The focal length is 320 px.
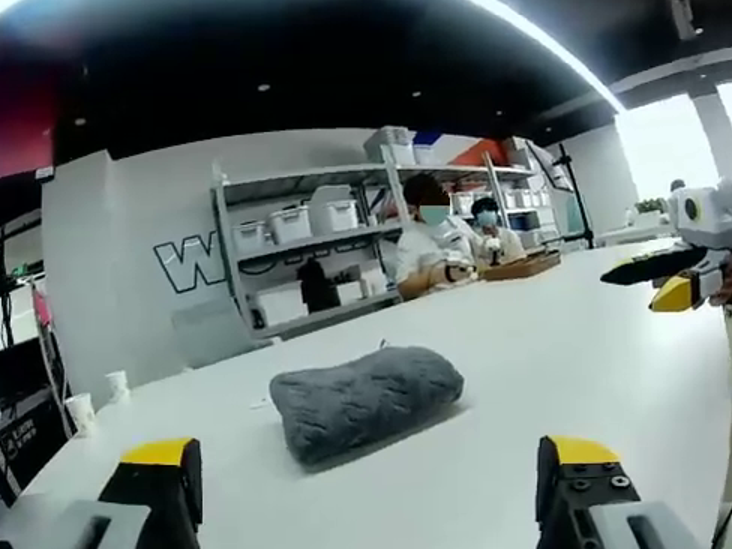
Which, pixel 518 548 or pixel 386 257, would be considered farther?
pixel 386 257

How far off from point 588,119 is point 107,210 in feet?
21.175

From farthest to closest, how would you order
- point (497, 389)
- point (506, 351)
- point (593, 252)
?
1. point (593, 252)
2. point (506, 351)
3. point (497, 389)

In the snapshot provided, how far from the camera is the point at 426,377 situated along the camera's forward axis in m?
0.324

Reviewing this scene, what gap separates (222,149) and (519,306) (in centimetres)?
296.2

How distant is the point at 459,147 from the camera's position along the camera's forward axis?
4158 mm

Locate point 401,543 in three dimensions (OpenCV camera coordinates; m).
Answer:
(0.023, 0.172, 0.149)

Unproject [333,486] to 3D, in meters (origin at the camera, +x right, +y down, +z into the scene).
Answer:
(-0.029, 0.184, 0.232)

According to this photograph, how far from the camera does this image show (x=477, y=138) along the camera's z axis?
4.413m

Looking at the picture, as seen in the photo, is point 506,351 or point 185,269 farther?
point 185,269

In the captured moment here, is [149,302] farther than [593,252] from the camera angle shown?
Yes

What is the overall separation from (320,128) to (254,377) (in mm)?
3111

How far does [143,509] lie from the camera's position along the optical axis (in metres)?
0.048

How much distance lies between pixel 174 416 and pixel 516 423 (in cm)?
58.4

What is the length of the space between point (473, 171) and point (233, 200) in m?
2.597

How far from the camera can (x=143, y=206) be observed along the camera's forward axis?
7.493 ft

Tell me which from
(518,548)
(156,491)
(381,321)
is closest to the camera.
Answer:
(156,491)

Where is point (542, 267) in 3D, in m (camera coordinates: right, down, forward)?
(0.749, -0.042, 1.207)

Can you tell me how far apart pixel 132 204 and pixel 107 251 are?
489mm

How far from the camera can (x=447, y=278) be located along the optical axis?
4.777 feet

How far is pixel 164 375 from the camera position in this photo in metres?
2.182

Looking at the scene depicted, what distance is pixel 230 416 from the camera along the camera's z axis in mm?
449

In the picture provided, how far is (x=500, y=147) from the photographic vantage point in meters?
4.582
